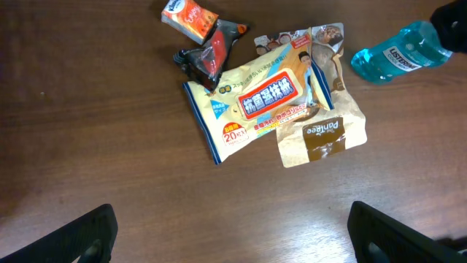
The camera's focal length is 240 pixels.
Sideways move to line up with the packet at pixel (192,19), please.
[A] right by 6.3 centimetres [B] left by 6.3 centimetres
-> B
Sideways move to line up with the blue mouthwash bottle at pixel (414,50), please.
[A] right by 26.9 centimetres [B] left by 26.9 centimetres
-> A
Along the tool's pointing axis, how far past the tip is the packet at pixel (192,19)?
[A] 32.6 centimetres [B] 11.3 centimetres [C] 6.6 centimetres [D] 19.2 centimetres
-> A
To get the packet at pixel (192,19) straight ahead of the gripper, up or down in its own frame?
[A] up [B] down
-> A
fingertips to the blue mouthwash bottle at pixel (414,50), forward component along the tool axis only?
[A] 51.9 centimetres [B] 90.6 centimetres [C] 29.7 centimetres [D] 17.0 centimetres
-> C
